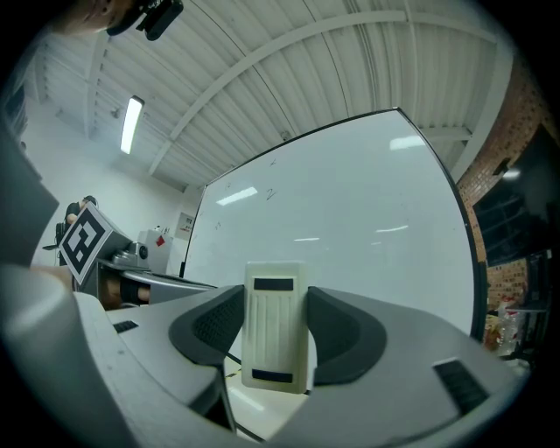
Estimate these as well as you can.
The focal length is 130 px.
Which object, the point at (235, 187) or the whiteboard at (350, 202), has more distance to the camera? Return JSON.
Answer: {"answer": "point at (235, 187)"}
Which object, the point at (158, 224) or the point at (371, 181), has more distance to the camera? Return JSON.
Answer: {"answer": "point at (158, 224)"}
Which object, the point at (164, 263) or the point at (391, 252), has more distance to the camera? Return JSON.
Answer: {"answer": "point at (164, 263)"}
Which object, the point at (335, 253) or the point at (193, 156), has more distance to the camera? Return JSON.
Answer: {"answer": "point at (193, 156)"}
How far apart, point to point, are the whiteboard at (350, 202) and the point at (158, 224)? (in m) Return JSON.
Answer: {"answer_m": 3.224}
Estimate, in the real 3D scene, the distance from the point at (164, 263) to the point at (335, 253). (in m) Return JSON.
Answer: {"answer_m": 2.804}
